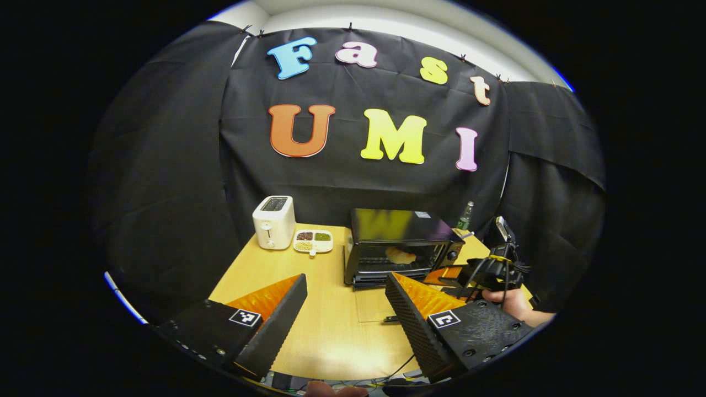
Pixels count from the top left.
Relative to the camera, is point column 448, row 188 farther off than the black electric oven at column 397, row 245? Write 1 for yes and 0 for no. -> 1
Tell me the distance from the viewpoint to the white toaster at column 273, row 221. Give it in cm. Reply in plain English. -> 53.1 cm, roughly.
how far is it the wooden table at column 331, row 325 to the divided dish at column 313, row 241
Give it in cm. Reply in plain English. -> That's roughly 36.5 cm.
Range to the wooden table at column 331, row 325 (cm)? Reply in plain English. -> Around 32.7 cm.
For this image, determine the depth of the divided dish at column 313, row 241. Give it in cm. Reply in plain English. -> Close to 63.5 cm.
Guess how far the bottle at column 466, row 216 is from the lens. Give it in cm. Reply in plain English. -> 69.4 cm, roughly.
